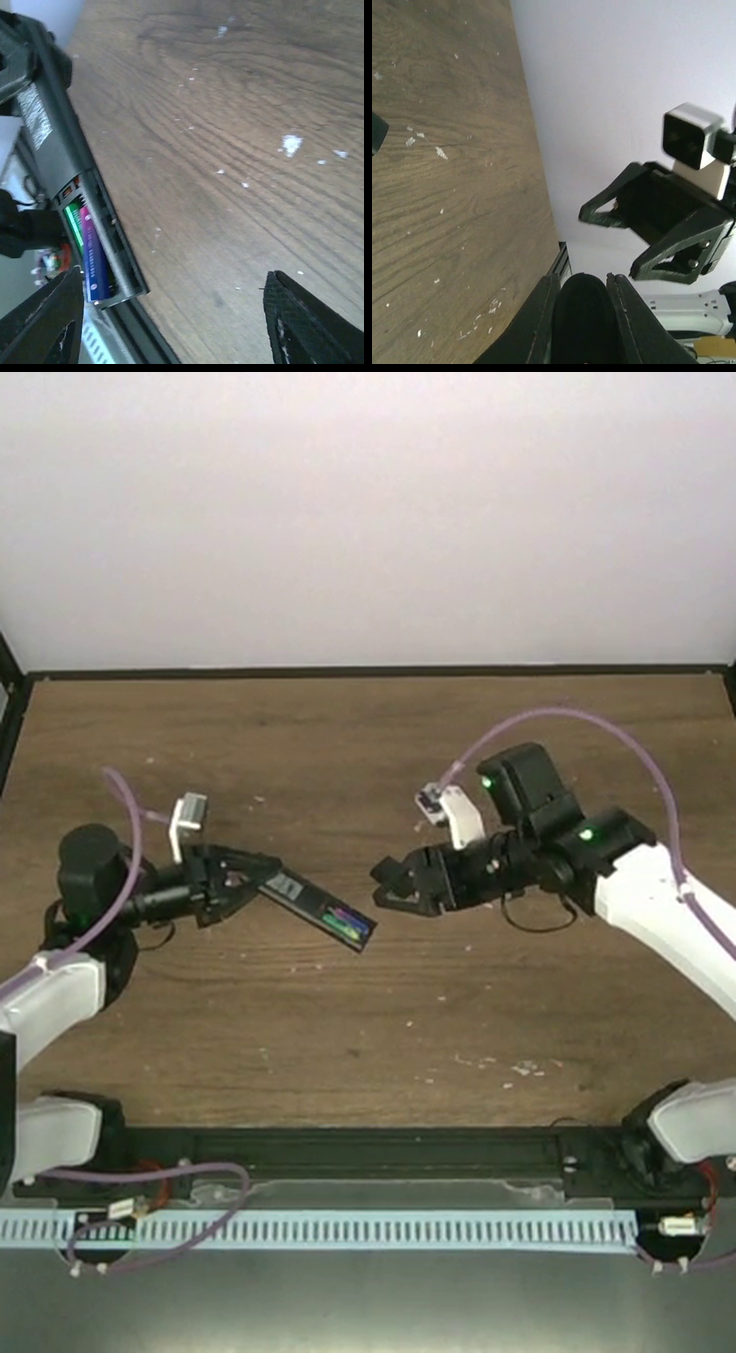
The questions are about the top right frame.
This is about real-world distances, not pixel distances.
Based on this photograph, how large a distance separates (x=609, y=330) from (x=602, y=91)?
0.757 meters

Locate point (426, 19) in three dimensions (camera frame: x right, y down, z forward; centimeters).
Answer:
(-16.1, -20.6, 39.2)

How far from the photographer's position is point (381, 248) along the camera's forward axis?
0.886 ft

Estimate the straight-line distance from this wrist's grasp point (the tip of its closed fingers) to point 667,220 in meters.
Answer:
0.189

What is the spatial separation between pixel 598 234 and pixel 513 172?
0.365 metres

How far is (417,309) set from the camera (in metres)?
0.295

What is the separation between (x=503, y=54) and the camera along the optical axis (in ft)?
2.078

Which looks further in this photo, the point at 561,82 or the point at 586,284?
the point at 561,82

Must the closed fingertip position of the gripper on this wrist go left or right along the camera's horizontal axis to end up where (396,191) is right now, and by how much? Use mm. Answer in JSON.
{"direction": "left", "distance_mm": 159}

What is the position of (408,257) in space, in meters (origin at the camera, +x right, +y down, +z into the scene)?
(-0.139, 0.073, 0.297)

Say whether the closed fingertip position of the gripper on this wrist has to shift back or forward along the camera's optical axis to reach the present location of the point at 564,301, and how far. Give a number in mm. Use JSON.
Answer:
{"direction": "back", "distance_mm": 20}

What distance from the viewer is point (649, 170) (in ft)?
0.873

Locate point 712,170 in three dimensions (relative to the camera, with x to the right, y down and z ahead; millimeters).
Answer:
(131, -10, 235)

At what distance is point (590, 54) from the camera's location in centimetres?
75.4

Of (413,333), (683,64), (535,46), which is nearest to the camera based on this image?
(413,333)

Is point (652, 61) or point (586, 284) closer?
point (586, 284)

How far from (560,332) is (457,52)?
1.552 ft

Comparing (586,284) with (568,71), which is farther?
(568,71)

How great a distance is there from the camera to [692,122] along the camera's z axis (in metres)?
0.214

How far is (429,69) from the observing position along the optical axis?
1.246 ft

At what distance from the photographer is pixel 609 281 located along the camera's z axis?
84mm

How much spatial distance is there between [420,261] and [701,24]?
0.770m

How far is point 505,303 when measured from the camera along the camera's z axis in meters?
0.465

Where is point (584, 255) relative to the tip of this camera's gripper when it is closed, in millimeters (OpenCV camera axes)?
(80, 179, 761)

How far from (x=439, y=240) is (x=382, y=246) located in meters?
0.077

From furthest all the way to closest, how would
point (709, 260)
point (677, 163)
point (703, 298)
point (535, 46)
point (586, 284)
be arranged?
point (535, 46) > point (703, 298) > point (677, 163) > point (709, 260) > point (586, 284)

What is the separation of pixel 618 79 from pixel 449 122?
49.4cm
